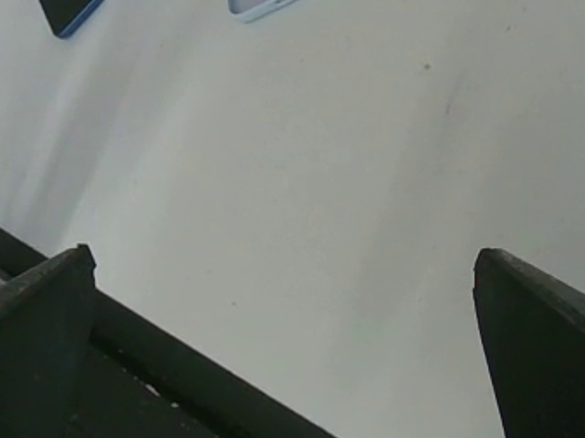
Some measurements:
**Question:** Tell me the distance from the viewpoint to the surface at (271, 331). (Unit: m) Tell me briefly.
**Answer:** Approximately 0.475 meters.

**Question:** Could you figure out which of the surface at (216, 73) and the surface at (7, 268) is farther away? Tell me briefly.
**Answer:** The surface at (7, 268) is further.

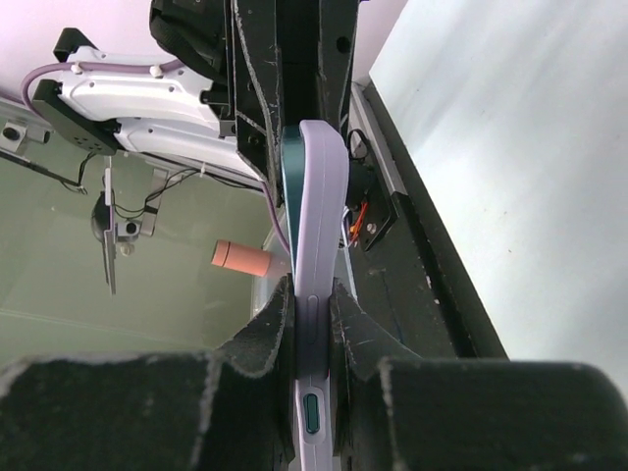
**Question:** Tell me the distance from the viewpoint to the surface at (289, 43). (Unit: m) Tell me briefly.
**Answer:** Approximately 0.203 meters.

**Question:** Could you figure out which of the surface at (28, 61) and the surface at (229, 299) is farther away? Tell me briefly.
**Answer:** The surface at (229, 299) is further.

